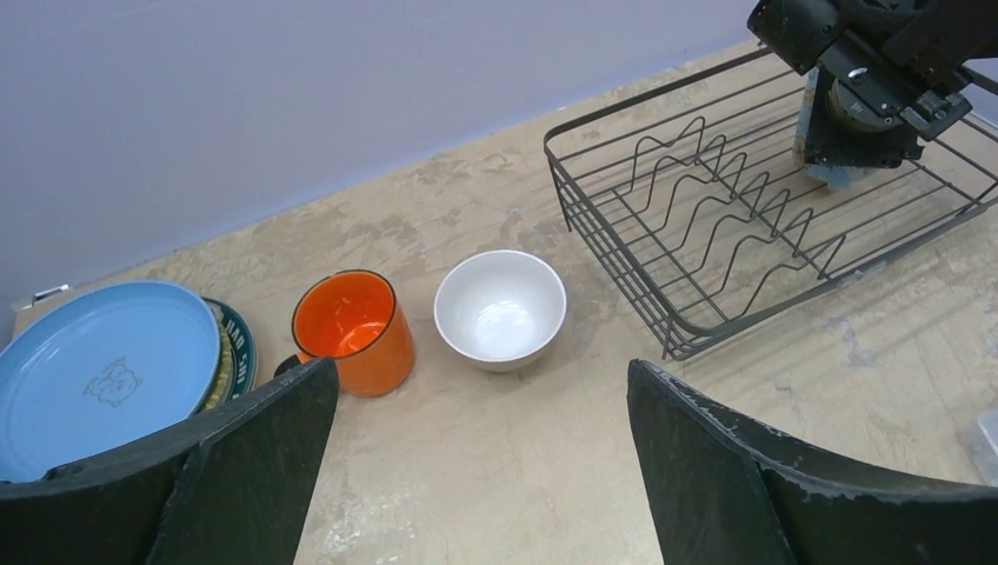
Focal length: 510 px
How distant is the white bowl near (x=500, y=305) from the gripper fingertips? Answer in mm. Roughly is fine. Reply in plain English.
344 mm from the fingertips.
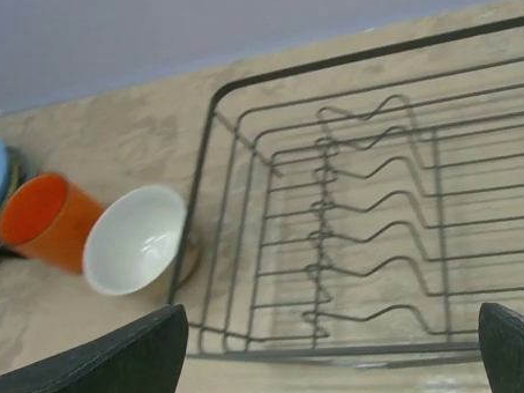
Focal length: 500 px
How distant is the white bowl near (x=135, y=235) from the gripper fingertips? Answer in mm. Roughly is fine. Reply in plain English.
436 mm from the fingertips.
